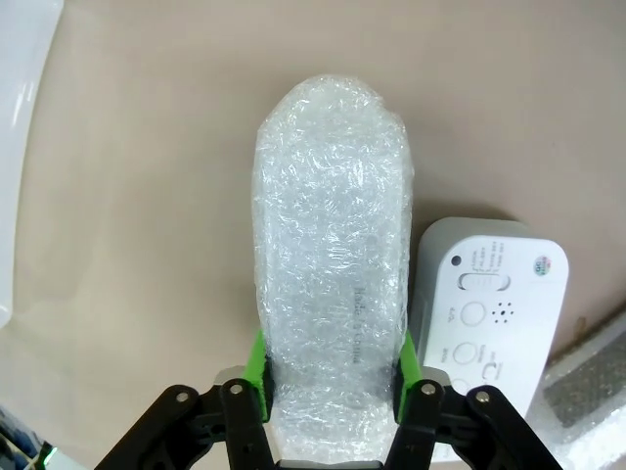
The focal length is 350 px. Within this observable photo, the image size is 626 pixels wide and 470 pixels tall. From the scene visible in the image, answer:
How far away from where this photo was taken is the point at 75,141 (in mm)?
195

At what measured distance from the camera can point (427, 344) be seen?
0.15 metres

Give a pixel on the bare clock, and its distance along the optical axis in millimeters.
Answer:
[489, 304], 146 millimeters

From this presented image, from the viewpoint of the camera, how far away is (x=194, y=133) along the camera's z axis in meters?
0.19

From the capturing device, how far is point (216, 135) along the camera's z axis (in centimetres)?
18.6

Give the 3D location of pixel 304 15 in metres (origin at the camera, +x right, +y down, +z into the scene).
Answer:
(-0.005, -0.124, 0.165)

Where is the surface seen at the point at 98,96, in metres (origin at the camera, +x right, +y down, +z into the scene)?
(-0.140, -0.096, 0.186)

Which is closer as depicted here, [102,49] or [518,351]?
[518,351]

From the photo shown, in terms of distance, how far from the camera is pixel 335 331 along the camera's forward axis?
0.12m

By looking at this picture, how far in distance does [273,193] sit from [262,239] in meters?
0.02

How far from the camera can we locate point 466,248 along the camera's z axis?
0.462 ft

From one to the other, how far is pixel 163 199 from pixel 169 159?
0.96 inches

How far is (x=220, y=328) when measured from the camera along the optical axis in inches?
8.47

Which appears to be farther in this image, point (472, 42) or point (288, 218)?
point (472, 42)

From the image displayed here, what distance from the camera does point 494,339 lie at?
149 mm

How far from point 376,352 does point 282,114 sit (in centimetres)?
8.9

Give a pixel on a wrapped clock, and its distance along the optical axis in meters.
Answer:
(333, 225), 0.113 meters

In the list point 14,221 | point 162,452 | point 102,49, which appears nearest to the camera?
point 162,452

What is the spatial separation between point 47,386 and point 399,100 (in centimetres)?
38.7
